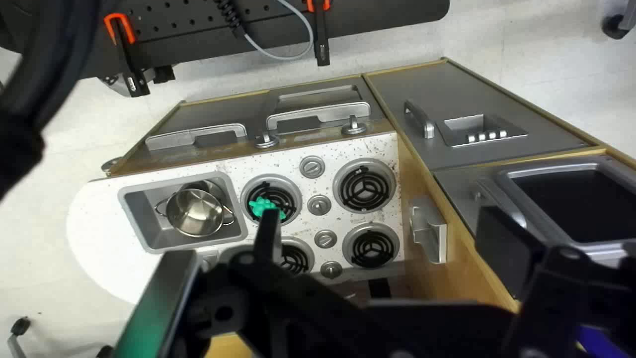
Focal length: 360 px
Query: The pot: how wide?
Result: roughly 5.1 in
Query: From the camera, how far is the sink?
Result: roughly 32.2 in
